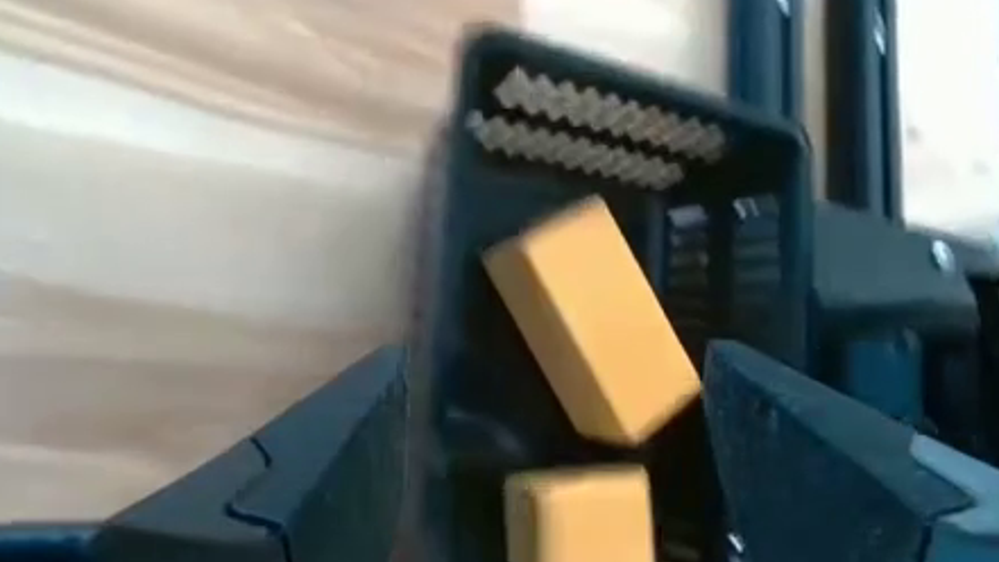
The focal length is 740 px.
### how far is the orange block at (565,270) away from the gripper tips
No need to be exact.
9 centimeters

